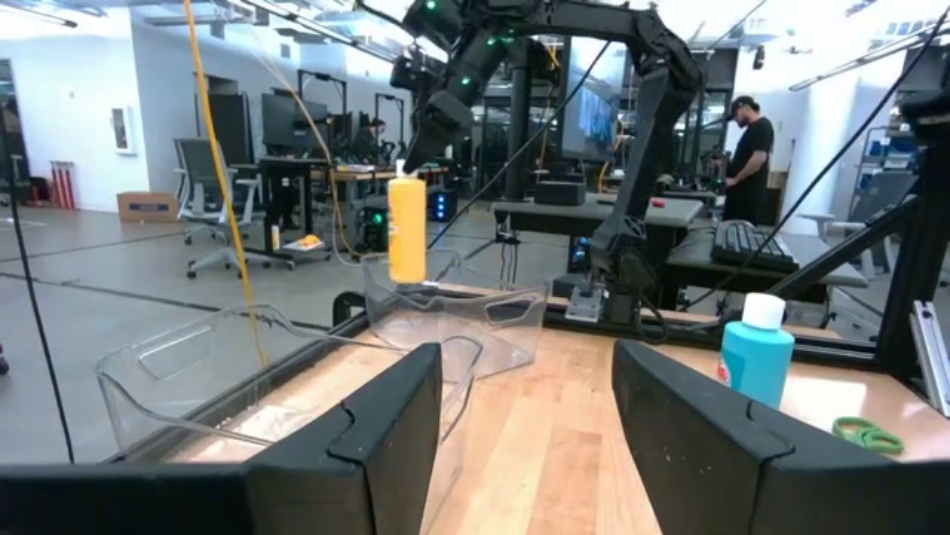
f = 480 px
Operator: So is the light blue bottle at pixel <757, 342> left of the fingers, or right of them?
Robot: Hmm, right.
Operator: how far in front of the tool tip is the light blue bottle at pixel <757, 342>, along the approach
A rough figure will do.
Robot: Something like 23 cm.
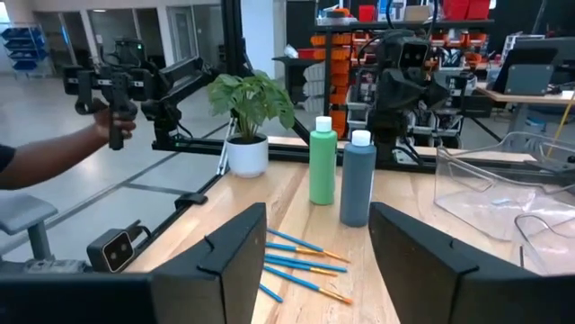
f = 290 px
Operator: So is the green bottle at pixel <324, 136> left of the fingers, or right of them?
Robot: Hmm, right.
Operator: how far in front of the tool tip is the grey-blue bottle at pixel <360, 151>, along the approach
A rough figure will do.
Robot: Something like 32 cm.
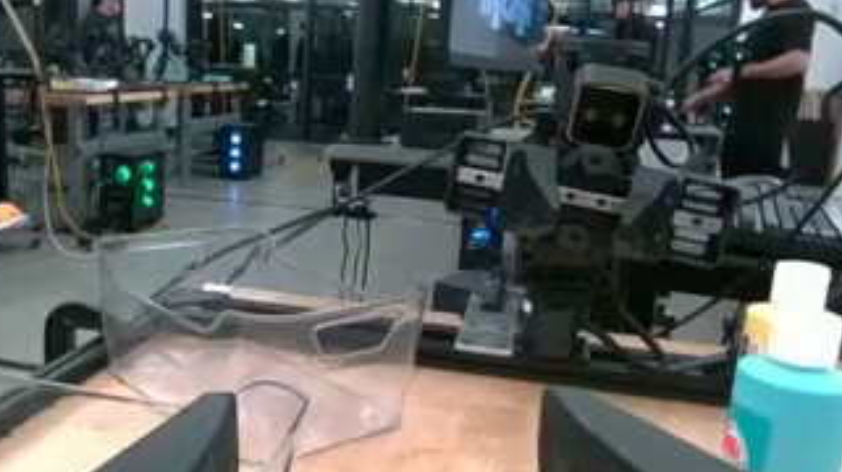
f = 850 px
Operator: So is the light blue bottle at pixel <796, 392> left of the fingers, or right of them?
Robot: Hmm, right.
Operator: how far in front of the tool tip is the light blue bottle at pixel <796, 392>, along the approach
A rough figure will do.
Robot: Something like 23 cm.
